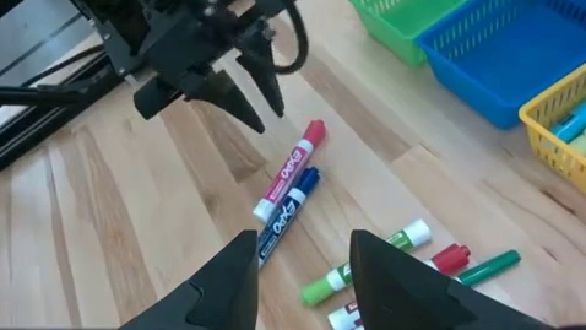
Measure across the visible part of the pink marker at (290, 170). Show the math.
True size ≈ 12.1 cm
Edge pixels: (259, 219), (322, 121)
Apparent size = √((322 − 259)² + (219 − 121)²) = 117 px
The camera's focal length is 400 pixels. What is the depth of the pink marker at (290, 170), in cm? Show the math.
Depth = focal length × true size ÷ apparent size = 400 × 12.1 ÷ 117 = 41.4 cm
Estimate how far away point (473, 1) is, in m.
0.362
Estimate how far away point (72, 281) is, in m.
0.455
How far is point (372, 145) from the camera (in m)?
0.396
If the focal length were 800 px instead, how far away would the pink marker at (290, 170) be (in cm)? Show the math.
Depth = focal length × true size ÷ apparent size = 800 × 12.1 ÷ 117 = 82.7 cm
